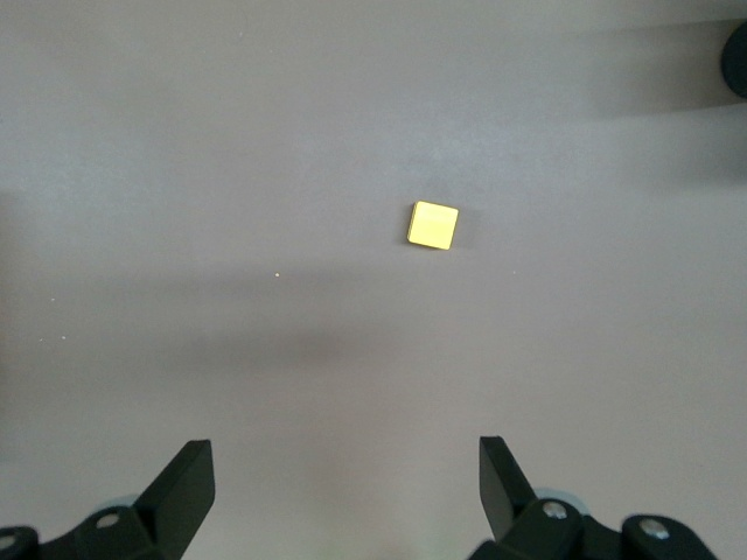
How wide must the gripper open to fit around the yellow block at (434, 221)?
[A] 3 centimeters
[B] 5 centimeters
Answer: [B]
